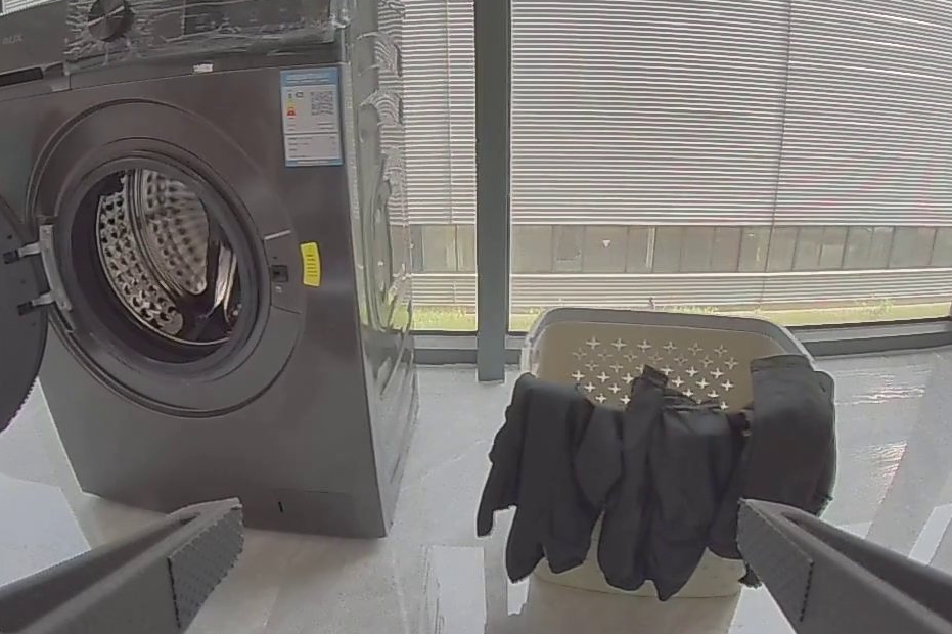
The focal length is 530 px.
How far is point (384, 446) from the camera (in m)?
0.78
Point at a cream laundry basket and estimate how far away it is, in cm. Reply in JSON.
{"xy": [588, 347], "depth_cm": 82.5}
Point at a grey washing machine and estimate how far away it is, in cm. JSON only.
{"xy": [179, 242], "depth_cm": 82.8}
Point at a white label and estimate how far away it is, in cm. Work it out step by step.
Position in the image: (308, 90)
Endpoints: (308, 68), (313, 165)
Size in the image = sqrt((313 - 308)**2 + (165 - 68)**2) = 97 px
True size ~ 11.0 cm
Distance = focal length * true size / size in the image = 530 * 11.0 / 97 = 60.1 cm
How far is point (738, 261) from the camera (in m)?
1.31
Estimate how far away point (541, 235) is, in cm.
130.8
